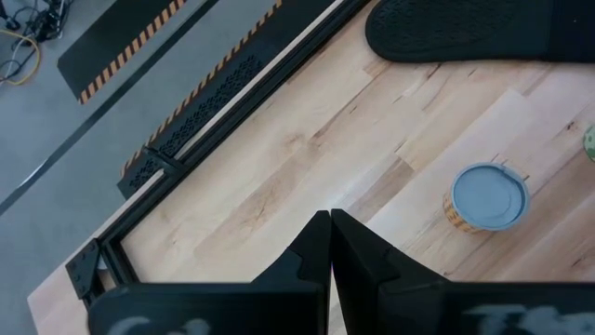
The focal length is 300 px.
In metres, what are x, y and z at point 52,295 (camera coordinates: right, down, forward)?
(-0.387, 0.194, 0.464)

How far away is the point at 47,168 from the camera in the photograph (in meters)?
1.894

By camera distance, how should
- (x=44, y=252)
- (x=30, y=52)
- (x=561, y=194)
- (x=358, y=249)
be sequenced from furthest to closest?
(x=30, y=52) → (x=44, y=252) → (x=561, y=194) → (x=358, y=249)

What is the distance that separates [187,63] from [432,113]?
5.626 feet

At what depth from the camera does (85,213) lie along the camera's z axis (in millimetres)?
1699

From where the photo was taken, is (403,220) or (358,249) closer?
(358,249)

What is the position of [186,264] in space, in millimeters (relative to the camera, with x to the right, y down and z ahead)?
(-158, 130, 416)

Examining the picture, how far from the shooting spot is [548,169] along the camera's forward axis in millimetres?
321

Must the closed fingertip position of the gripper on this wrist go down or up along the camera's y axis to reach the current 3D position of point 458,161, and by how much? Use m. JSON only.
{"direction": "up", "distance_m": 0.030}

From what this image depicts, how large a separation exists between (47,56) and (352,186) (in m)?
2.800

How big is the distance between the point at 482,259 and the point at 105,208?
6.107 feet

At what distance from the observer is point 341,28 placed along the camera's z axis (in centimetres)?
44.4

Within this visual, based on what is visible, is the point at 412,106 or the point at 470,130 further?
the point at 412,106

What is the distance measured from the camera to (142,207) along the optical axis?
1.455ft

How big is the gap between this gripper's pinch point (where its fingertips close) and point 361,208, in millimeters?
268

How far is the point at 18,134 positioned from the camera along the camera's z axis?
6.796 feet

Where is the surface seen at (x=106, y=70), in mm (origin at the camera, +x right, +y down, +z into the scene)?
(-1270, -656, 1950)

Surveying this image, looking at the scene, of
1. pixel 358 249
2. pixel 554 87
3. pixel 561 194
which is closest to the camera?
pixel 358 249

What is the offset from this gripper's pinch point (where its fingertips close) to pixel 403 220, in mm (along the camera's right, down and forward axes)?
(111, 39, 241)

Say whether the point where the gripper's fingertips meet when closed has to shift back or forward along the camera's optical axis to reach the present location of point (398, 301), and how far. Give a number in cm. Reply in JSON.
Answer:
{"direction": "back", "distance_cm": 6.0}

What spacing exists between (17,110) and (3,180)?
0.521m

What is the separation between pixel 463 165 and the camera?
347 mm

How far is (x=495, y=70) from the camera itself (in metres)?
0.365

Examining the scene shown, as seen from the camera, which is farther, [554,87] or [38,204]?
[38,204]

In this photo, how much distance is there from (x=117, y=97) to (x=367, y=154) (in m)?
1.977

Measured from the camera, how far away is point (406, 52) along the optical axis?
39.0 cm

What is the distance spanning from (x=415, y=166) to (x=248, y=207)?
0.727 feet
